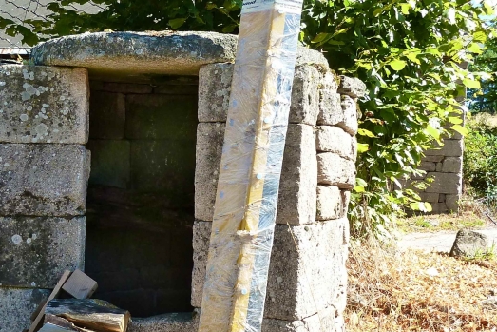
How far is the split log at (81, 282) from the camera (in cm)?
340.2
